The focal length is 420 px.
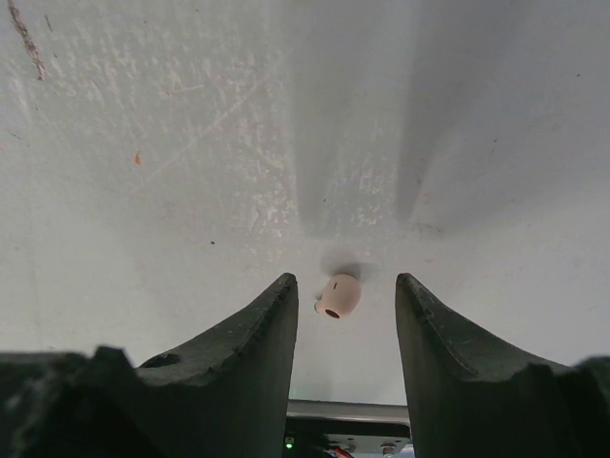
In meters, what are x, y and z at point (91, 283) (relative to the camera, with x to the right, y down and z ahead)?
(-0.097, 0.025, 0.200)

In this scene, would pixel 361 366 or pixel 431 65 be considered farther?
pixel 361 366

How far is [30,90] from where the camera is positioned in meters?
0.119

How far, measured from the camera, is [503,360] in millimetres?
68

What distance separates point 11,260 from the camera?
0.621ft

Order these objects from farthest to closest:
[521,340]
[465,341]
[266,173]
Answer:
[521,340], [266,173], [465,341]

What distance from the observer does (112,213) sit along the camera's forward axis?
15.8 centimetres

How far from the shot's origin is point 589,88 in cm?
9.9

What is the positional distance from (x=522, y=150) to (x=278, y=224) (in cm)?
8.4

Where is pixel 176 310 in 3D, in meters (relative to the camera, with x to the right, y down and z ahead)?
(-0.063, 0.041, 0.215)

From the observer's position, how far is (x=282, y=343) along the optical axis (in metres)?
0.119

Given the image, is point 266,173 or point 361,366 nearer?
point 266,173

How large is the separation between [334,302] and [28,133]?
4.55 inches

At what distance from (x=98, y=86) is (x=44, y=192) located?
0.057 m

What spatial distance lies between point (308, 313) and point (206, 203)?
0.084 m

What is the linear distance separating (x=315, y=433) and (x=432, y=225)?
0.262 meters

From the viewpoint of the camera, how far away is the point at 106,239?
6.72 inches

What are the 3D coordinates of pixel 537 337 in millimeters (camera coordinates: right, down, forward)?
(122, 57, 207)

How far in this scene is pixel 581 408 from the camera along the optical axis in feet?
0.112

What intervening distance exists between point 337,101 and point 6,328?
23.9cm

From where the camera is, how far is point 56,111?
0.123 m

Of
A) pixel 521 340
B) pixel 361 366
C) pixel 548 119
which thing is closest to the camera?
pixel 548 119
